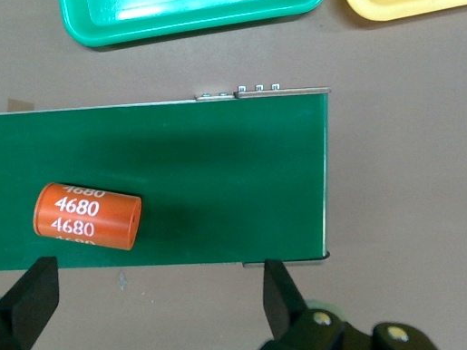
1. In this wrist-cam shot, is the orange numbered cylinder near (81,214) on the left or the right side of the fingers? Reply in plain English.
From the hand's current position, the orange numbered cylinder near (81,214) is to the left.
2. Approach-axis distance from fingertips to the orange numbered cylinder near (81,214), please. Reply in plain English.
Along where the gripper points, the separation between its tips and the orange numbered cylinder near (81,214) is 4.9 inches.
